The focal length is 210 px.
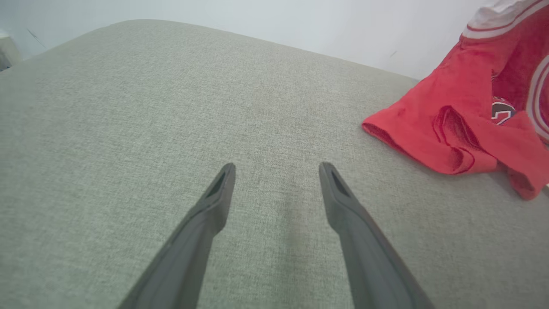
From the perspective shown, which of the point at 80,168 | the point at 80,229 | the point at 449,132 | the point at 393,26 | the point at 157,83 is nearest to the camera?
the point at 80,229

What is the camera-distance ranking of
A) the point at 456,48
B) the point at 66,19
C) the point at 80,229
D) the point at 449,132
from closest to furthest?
the point at 80,229 → the point at 449,132 → the point at 456,48 → the point at 66,19

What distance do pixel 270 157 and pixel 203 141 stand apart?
0.06 meters

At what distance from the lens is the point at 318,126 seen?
0.20 meters

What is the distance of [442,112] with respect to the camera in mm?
248

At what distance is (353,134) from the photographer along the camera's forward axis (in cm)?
20.6

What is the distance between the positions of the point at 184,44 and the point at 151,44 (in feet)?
0.14

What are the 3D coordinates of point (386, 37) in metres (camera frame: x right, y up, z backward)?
(0.282, 0.317, -0.513)

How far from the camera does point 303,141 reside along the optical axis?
188mm

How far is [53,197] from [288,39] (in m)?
0.57

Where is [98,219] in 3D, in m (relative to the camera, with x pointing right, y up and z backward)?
(-0.111, -0.036, -0.126)

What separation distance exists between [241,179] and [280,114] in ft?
0.28

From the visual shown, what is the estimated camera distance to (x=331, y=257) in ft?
0.44

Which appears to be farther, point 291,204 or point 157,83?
point 157,83

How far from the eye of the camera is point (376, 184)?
0.17m

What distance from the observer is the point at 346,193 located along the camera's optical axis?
8.5 cm

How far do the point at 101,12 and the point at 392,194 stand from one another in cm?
80.0

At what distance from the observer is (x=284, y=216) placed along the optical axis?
0.474 feet

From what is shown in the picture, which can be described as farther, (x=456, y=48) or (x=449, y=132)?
(x=456, y=48)

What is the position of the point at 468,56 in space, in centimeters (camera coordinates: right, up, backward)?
(27.9, 15.4, -28.4)

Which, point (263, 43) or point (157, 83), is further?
point (263, 43)

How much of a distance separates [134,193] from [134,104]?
9.4 centimetres

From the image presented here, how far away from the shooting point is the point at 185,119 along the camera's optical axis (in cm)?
18.3
